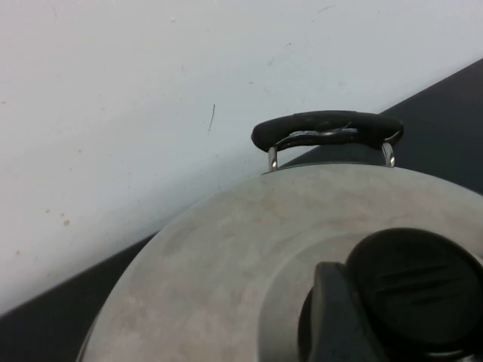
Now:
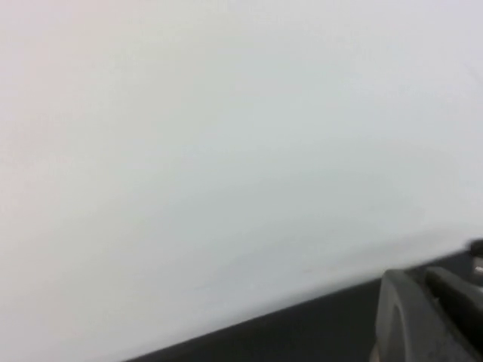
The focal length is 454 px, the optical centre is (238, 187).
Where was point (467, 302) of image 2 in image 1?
on the gripper
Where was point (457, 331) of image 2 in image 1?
on the gripper
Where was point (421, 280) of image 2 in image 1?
on the gripper
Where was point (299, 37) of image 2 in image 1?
out of view
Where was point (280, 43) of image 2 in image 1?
out of view
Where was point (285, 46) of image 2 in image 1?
out of view
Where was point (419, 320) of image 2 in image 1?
on the gripper
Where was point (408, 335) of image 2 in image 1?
on the gripper
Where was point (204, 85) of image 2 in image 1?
out of view
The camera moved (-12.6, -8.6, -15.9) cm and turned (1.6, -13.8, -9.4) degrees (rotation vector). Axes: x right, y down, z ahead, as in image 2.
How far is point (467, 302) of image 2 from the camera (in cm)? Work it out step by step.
Match in image 1: it moves with the camera, so can't triangulate
Estimated depth ≈ 9.2 cm
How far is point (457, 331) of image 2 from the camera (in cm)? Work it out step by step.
Match in image 1: it moves with the camera, so can't triangulate
Estimated depth ≈ 8.2 cm
